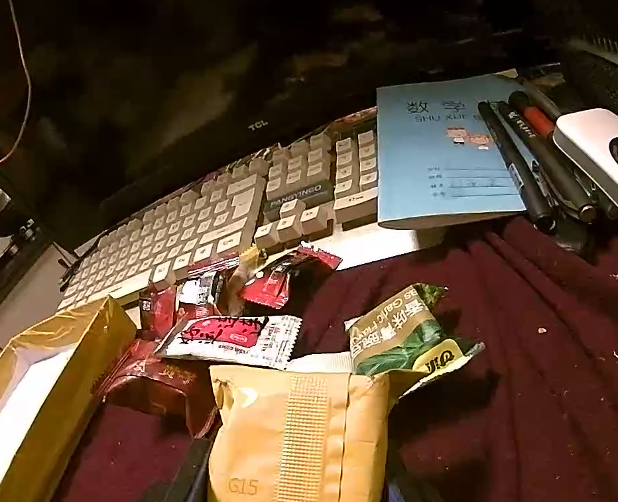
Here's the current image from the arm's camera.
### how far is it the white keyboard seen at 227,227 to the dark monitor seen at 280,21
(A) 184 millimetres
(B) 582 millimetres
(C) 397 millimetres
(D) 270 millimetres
A

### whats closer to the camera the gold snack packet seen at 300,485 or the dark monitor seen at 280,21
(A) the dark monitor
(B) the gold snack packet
B

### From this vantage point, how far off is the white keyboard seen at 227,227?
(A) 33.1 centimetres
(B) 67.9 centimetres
A

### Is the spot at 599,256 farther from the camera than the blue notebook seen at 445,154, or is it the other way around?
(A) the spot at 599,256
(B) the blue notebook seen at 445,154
B

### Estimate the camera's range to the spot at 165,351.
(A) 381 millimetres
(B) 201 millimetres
B

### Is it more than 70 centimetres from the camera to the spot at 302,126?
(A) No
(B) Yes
A

